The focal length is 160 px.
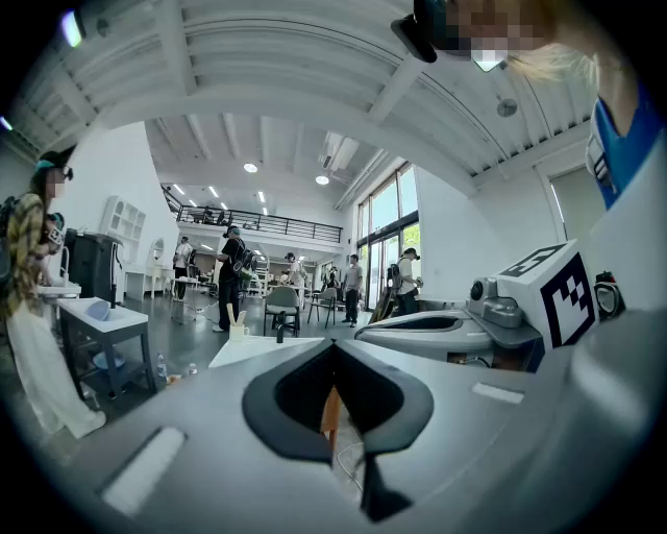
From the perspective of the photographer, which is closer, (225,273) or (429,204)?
(225,273)

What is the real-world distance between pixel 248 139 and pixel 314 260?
5.999 meters

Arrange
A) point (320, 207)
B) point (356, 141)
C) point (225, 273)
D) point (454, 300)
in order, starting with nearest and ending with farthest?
point (454, 300), point (225, 273), point (356, 141), point (320, 207)

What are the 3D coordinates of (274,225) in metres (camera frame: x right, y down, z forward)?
(-2.582, -1.624, 6.818)

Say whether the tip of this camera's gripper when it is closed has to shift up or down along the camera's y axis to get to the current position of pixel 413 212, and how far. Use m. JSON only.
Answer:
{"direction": "up", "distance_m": 1.299}

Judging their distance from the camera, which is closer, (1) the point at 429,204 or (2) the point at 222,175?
(1) the point at 429,204

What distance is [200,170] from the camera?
212.77 inches

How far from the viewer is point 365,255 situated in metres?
5.825

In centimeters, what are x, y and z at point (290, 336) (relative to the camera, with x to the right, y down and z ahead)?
(-63.5, 115.3, 224.5)

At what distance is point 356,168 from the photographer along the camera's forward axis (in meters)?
5.752

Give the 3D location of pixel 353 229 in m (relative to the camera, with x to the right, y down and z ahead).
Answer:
(0.930, -1.323, 6.463)

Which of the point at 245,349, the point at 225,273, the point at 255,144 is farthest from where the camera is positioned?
the point at 255,144

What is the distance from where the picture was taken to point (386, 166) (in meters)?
4.289

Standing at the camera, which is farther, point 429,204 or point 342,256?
point 342,256

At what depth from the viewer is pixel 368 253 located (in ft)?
17.991

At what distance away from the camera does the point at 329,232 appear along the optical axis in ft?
23.447

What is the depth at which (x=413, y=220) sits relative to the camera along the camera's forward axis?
361.1 centimetres

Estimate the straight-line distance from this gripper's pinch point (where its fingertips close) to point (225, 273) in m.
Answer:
2.533

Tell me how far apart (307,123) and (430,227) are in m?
2.747

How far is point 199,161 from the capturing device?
524.9 centimetres

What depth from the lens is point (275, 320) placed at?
103.60 inches

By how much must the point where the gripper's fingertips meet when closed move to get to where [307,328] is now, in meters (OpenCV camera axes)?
(-0.455, 1.210, 2.723)

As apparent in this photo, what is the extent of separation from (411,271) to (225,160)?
8.542 metres

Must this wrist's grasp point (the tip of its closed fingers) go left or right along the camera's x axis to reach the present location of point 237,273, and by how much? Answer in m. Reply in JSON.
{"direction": "left", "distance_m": 1.378}

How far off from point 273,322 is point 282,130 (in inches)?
244.40

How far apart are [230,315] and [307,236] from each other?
638.1 centimetres

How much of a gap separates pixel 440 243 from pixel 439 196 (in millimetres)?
939
